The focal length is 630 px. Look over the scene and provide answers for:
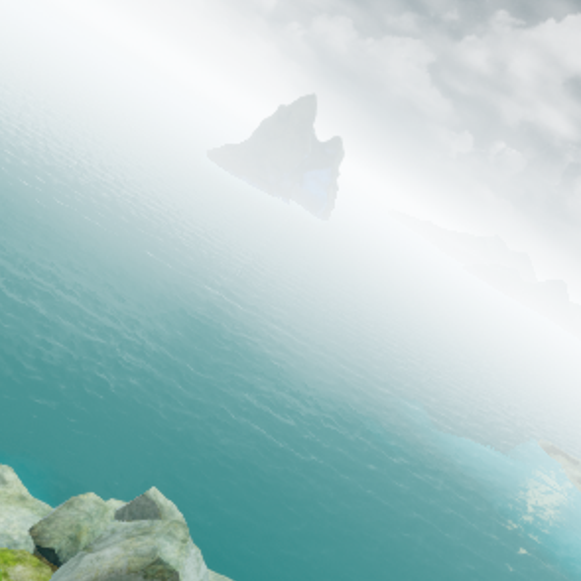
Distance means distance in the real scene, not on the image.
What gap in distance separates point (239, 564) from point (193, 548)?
1015 inches

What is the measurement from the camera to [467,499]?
7341cm

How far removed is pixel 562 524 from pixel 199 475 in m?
47.7

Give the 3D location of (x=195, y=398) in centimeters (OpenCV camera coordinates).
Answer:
(-946, 1164, 6786)

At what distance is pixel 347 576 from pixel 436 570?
8765mm

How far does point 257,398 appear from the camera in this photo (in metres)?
75.2

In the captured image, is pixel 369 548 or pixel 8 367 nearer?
pixel 8 367

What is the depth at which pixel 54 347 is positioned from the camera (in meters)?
66.4

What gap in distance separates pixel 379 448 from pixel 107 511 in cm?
5302

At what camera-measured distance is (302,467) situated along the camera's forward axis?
59.6 metres

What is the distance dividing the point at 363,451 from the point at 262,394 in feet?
47.1

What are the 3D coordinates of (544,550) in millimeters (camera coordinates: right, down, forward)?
(28232, 28913, 66723)

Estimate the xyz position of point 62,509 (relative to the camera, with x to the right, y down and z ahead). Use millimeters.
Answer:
(-6856, 6792, 20337)

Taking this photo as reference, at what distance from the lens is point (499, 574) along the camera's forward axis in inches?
2311

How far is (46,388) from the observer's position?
48.7 meters

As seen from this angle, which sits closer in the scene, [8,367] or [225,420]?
[8,367]

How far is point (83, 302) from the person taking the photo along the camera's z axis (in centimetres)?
7748

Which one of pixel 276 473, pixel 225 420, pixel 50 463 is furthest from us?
pixel 225 420

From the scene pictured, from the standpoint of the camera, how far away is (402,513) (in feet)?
212

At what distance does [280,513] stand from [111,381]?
20810 mm

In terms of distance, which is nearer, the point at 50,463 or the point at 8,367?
the point at 50,463

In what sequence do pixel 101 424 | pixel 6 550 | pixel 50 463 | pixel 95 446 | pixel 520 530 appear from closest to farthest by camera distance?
1. pixel 6 550
2. pixel 50 463
3. pixel 95 446
4. pixel 101 424
5. pixel 520 530

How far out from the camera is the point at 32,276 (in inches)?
2940
